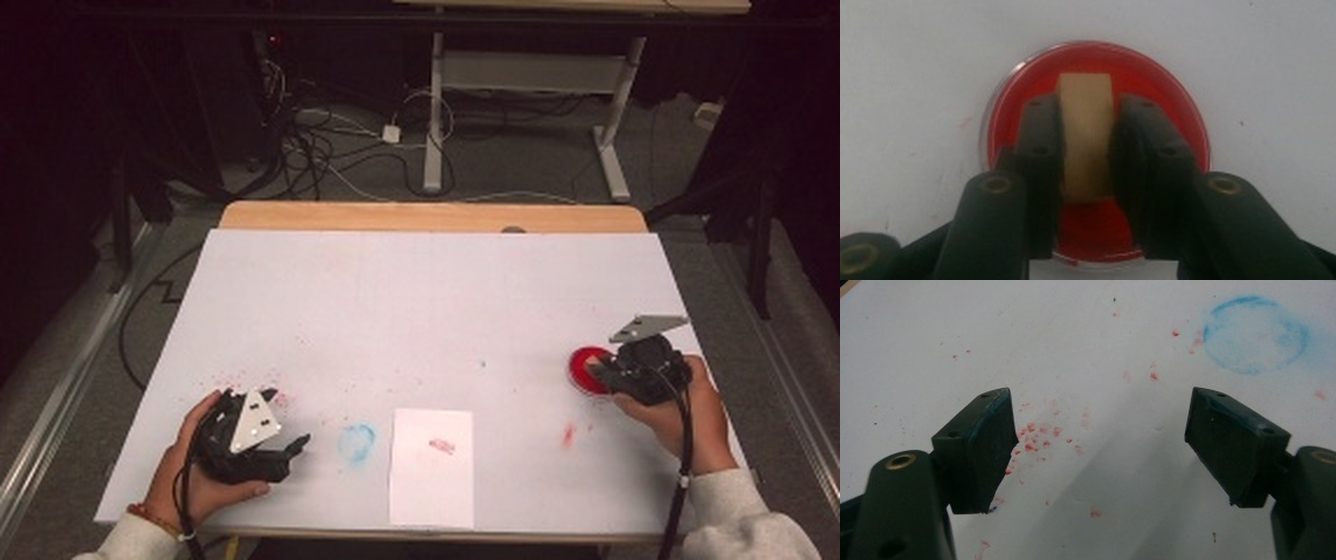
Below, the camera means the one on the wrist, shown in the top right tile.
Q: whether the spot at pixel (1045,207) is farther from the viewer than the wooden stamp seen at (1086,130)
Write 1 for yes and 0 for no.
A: 0
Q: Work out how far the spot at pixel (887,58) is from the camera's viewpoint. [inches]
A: 5.3 in
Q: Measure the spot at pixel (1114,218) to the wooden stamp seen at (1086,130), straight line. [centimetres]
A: 2.8 cm
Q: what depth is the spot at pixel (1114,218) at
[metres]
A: 0.111 m
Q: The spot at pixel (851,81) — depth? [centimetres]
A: 13.0 cm
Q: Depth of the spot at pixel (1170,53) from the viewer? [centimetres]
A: 16.2 cm
